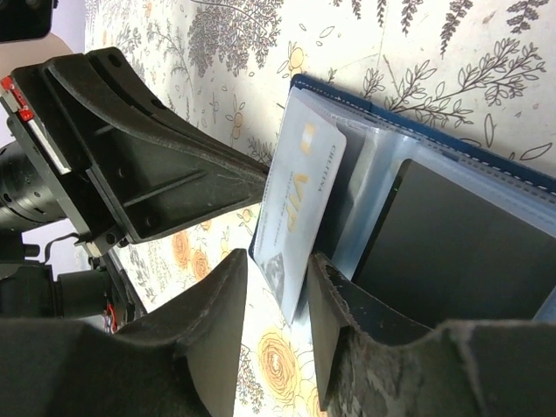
Does the silvery VIP card at [298, 202] fail to be farther from the camera than the dark card at [463, 250]?
1) yes 2) no
Answer: 2)
Camera's view: is leftward or rightward the way to push the silvery VIP card at [298, 202] so it ends up touching the dark card at [463, 250]?
1) rightward 2) leftward
Answer: 1)
If the aim is to nudge the dark card at [463, 250] so it ends up further from the silvery VIP card at [298, 202], should the gripper contact the dark card at [463, 250] on its right or left side from the camera's perspective?
1) right 2) left
Answer: 2)
